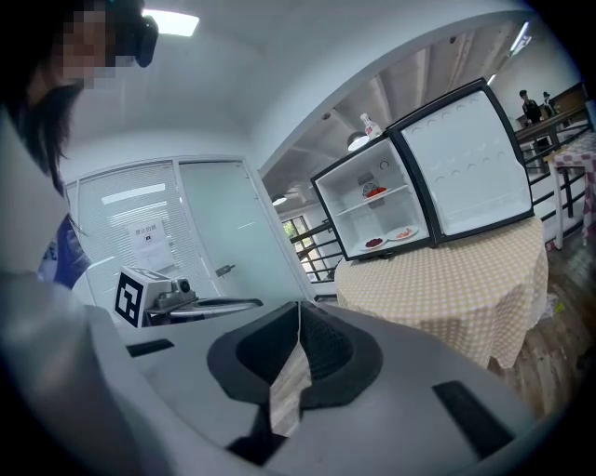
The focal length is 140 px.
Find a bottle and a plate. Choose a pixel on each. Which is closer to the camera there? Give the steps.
Bottle: pixel (373, 131), depth ≈ 55.0 cm
Plate: pixel (363, 246), depth ≈ 67.1 cm
Comparison: 55.0 < 67.1
Closer to the camera: bottle
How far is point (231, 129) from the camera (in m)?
1.859
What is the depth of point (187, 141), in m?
1.325
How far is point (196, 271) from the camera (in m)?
1.114
